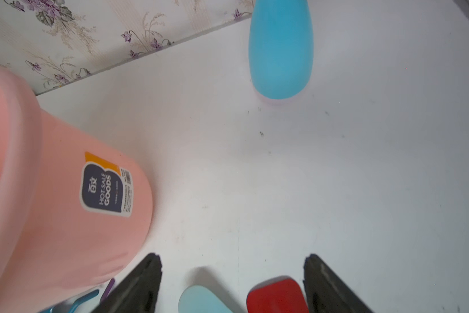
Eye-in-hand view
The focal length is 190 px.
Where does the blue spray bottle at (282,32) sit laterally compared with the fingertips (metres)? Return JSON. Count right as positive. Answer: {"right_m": 0.054}
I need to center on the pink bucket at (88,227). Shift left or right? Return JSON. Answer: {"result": "left"}
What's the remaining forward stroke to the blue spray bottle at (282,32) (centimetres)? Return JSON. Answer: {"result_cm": 16.8}
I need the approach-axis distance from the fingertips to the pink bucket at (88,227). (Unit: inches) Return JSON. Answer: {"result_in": 2.2}
